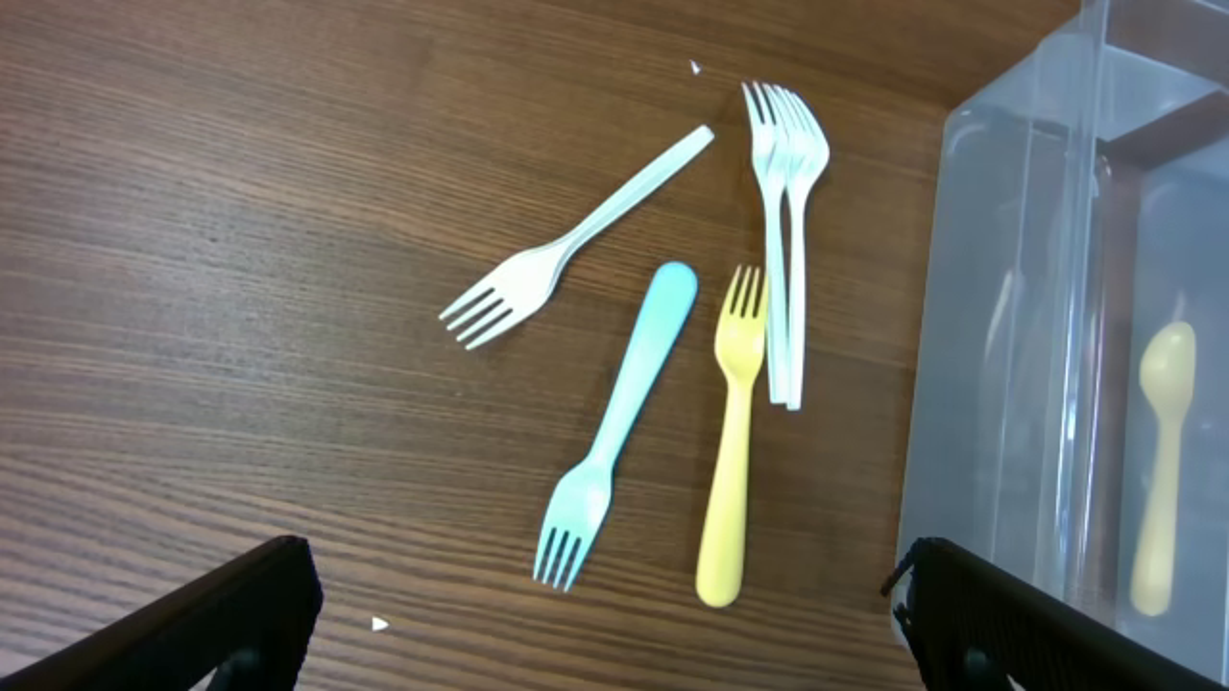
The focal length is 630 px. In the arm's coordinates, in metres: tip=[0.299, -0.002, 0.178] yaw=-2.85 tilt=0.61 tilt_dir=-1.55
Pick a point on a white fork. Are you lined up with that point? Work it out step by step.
White fork: pixel (513, 288)
Spot straight below the gripper: (534, 475)
Offset right in the picture ≈ -0.011 m
Offset up in the picture ≈ 0.084 m
Picture right, in the arm's axes = (cos(yaw), sin(yaw)) = (cos(-2.85), sin(-2.85)) = (-0.958, -0.287)
Picture up, in the arm's axes = (-sin(yaw), cos(yaw)) = (0.287, -0.958)
Move = offset right × picture right + offset up × picture up = -0.011 × (-0.958, -0.287) + 0.084 × (0.287, -0.958) = (0.035, -0.077) m
Goal = tip + move = (0.299, -0.002) + (0.035, -0.077) = (0.334, -0.079) m
Length of the move = √(0.035² + (-0.077)²) = 0.085 m
Lined up (within 0.02 m)? 0.085 ≥ 0.02, so no
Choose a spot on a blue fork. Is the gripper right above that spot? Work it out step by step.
Blue fork: pixel (578, 507)
Spot straight below the gripper: (534, 475)
Offset right in the picture ≈ 0.021 m
Offset up in the picture ≈ -0.015 m
Picture right, in the arm's axes = (cos(yaw), sin(yaw)) = (cos(-2.85), sin(-2.85)) = (-0.958, -0.287)
Picture up, in the arm's axes = (-sin(yaw), cos(yaw)) = (0.287, -0.958)
Move = offset right × picture right + offset up × picture up = 0.021 × (-0.958, -0.287) + (-0.015) × (0.287, -0.958) = (-0.024, 0.008) m
Goal = tip + move = (0.299, -0.002) + (-0.024, 0.008) = (0.275, 0.006) m
Length of the move = √((-0.024)² + 0.008²) = 0.025 m
Lined up (within 0.02 m)? 0.025 ≥ 0.02, so no
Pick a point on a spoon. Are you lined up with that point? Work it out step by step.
Spoon: pixel (1166, 363)
Spot straight below the gripper: (534, 475)
Offset right in the picture ≈ 0.361 m
Offset up in the picture ≈ 0.061 m
Picture right, in the arm's axes = (cos(yaw), sin(yaw)) = (cos(-2.85), sin(-2.85)) = (-0.958, -0.287)
Picture up, in the arm's axes = (-sin(yaw), cos(yaw)) = (0.287, -0.958)
Move = offset right × picture right + offset up × picture up = 0.361 × (-0.958, -0.287) + 0.061 × (0.287, -0.958) = (-0.328, -0.162) m
Goal = tip + move = (0.299, -0.002) + (-0.328, -0.162) = (-0.029, -0.164) m
Length of the move = √((-0.328)² + (-0.162)²) = 0.366 m
Lined up (within 0.02 m)? 0.366 ≥ 0.02, so no
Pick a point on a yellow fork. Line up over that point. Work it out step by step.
Yellow fork: pixel (740, 325)
Spot straight below the gripper: (534, 475)
Offset right in the picture ≈ 0.098 m
Offset up in the picture ≈ 0.072 m
Picture right, in the arm's axes = (cos(yaw), sin(yaw)) = (cos(-2.85), sin(-2.85)) = (-0.958, -0.287)
Picture up, in the arm's axes = (-sin(yaw), cos(yaw)) = (0.287, -0.958)
Move = offset right × picture right + offset up × picture up = 0.098 × (-0.958, -0.287) + 0.072 × (0.287, -0.958) = (-0.073, -0.097) m
Goal = tip + move = (0.299, -0.002) + (-0.073, -0.097) = (0.226, -0.099) m
Length of the move = √((-0.073)² + (-0.097)²) = 0.121 m
Lined up to begin with (within 0.02 m)? 0.121 ≥ 0.02, so no
